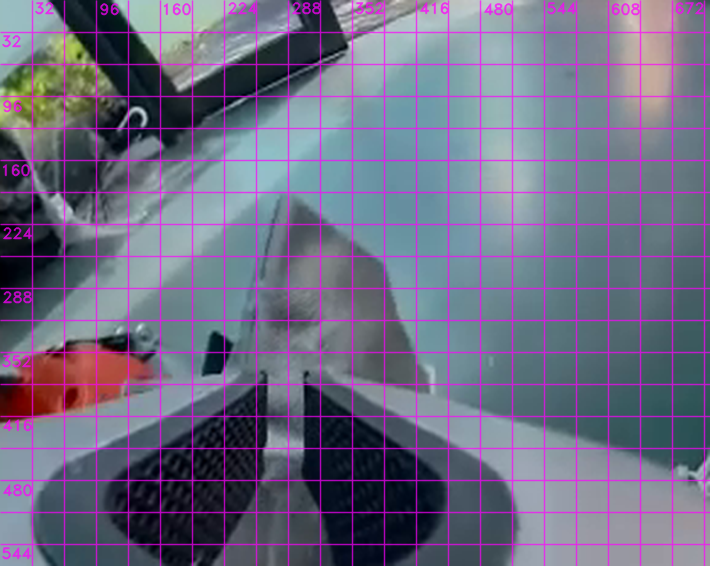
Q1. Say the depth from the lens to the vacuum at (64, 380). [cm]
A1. Roughly 18.1 cm from the viewpoint.

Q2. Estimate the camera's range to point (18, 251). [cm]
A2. The depth is 104.6 cm.

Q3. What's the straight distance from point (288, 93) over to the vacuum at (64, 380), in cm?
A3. 124.2 cm

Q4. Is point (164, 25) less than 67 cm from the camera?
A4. No

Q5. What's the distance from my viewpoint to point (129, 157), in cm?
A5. About 130.5 cm from the camera.

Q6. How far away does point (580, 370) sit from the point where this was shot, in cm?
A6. Estimated at 49.6 cm.

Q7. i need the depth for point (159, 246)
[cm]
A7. About 94.6 cm.

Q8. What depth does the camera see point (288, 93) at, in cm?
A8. Approximately 117.5 cm.

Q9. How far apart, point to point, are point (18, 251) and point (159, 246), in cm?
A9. I get 72.0 cm.

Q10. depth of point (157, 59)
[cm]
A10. The camera is 106.3 cm from point (157, 59).

